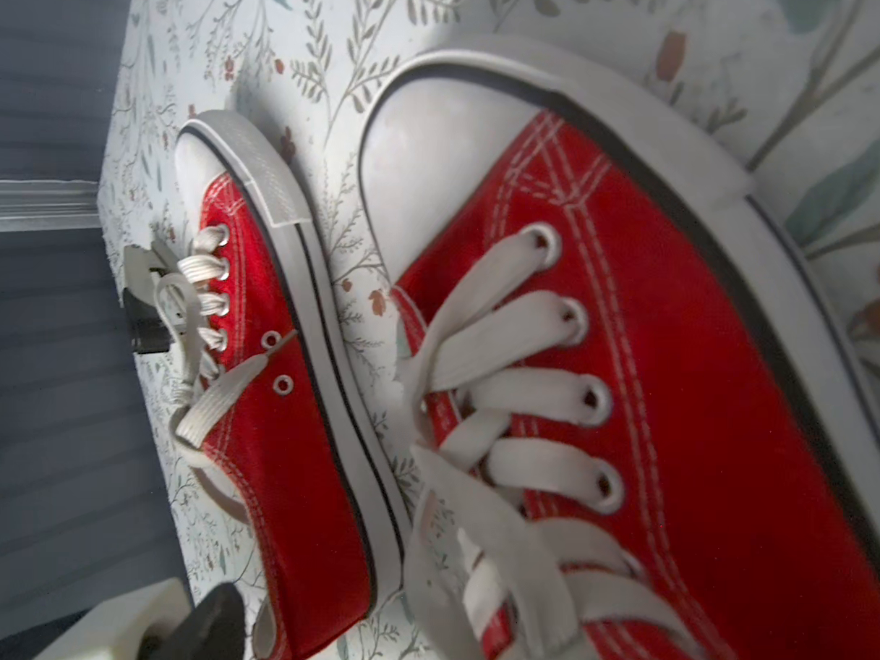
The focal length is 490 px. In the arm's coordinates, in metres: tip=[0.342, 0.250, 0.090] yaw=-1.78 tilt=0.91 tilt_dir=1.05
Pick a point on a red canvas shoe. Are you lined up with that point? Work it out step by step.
Red canvas shoe: pixel (665, 319)
Where the gripper would land if it went straight down: (614, 480)
Gap right in the image: about 0.025 m
Gap up in the image: about 0.053 m
Image right, in the arm's axes = (cos(yaw), sin(yaw)) = (cos(-1.78), sin(-1.78)) = (-0.208, -0.978)
Image up, in the arm's axes = (-sin(yaw), cos(yaw)) = (0.978, -0.208)
Move = gap right * image right + gap up * image up = 0.025 * (-0.208, -0.978) + 0.053 * (0.978, -0.208) = (0.047, -0.035) m
Goal = tip + move = (0.342, 0.250) + (0.047, -0.035) = (0.389, 0.215) m
Length of the move = sqrt(0.047^2 + (-0.035)^2) = 0.059 m
Lined up (within 0.02 m)? 0.059 >= 0.02, so no
